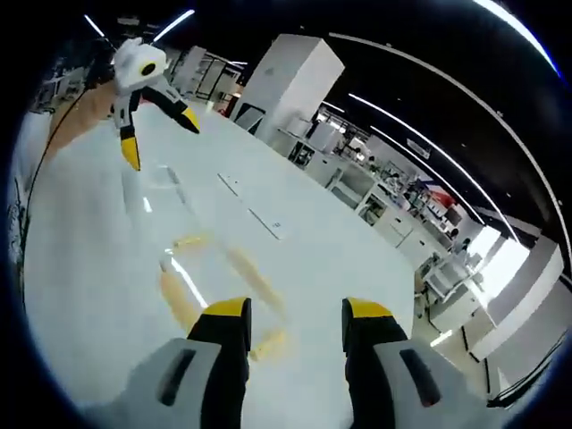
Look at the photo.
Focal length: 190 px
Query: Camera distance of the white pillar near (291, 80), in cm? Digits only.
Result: 249.2
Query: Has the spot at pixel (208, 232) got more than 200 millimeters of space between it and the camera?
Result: Yep.
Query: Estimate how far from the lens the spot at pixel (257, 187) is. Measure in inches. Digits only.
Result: 24.4
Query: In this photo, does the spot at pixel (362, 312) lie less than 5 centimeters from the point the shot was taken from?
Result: Nope.
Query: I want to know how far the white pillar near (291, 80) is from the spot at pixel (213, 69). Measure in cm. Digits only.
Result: 517.1
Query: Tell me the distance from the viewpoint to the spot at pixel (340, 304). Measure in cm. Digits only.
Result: 37.1
